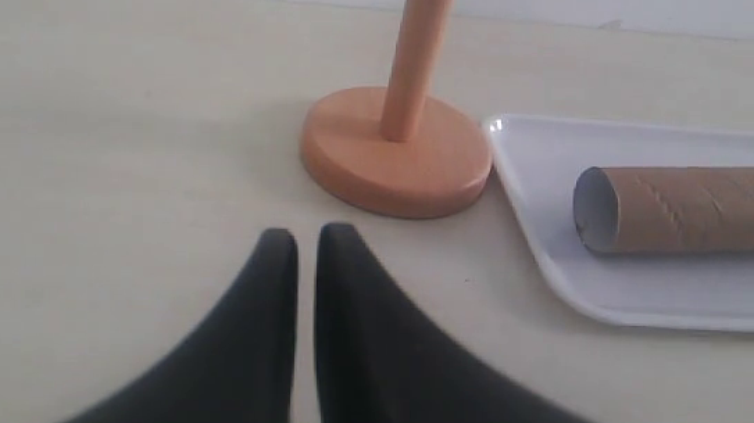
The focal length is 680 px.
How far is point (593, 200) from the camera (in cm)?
39.0
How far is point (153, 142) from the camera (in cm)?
44.4
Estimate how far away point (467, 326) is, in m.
0.343
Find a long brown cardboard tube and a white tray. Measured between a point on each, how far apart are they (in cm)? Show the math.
Long brown cardboard tube: at (629, 210), depth ~ 36.5 cm
White tray: at (678, 293), depth ~ 37.6 cm
Gap across the image ~ 5.6 cm
Depth gap = 37.6 - 36.5 = 1.1 cm
Total distance = sqrt(gap across the image**2 + depth gap**2) = sqrt(5.6**2 + 1.1**2) = 5.7 cm
